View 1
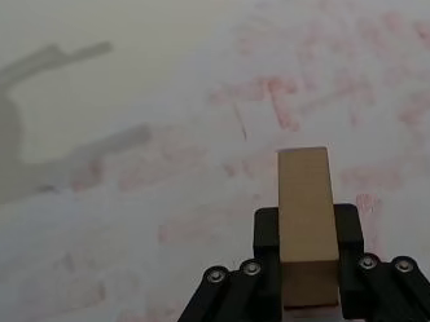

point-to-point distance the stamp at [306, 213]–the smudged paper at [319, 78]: 119 millimeters
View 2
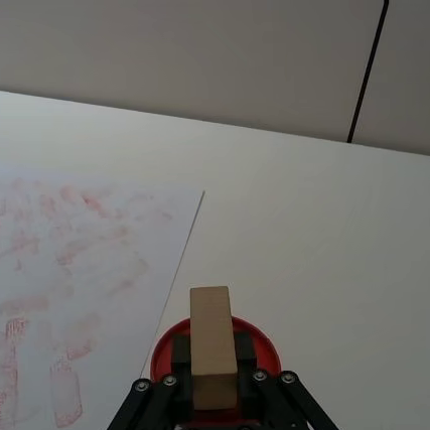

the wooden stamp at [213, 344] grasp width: 18 millimeters
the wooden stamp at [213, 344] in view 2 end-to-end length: 52 millimeters
